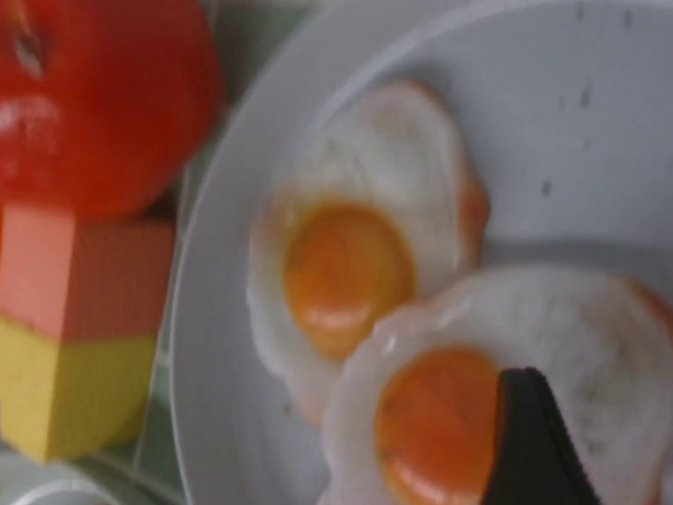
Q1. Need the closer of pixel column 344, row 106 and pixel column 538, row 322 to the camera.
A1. It's pixel column 538, row 322.

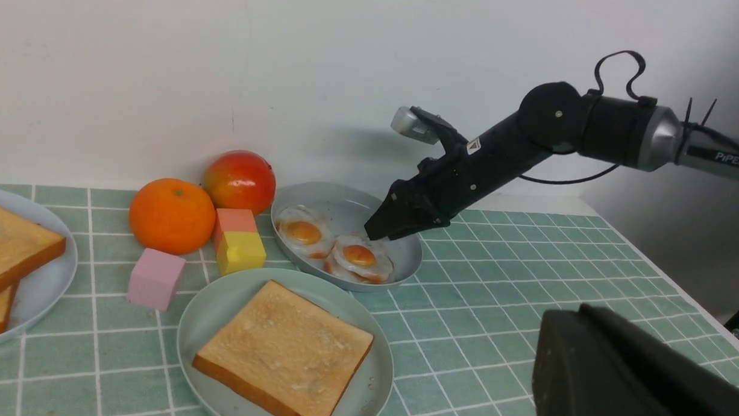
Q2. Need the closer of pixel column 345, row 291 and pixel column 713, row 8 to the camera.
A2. It's pixel column 345, row 291.

